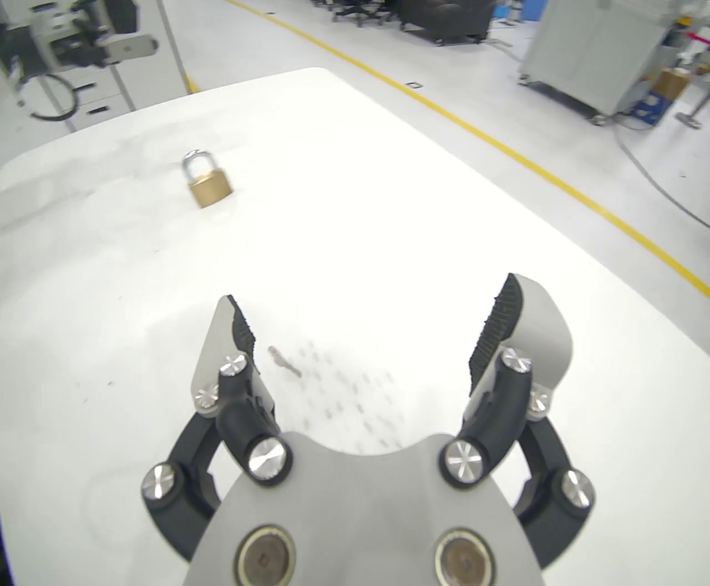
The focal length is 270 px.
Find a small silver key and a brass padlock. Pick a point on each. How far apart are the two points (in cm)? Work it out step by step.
Small silver key: at (283, 362), depth ≈ 22.0 cm
Brass padlock: at (206, 183), depth ≈ 30.6 cm
Offset in the image plane ≈ 22.0 cm
Depth offset = 30.6 - 22.0 = 8.6 cm
Distance = sqrt(offset in the image plane^2 + depth offset^2) = sqrt(22.0^2 + 8.6^2) = 23.6 cm
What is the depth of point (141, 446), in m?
0.183
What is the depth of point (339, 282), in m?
0.268
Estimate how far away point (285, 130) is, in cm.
42.5
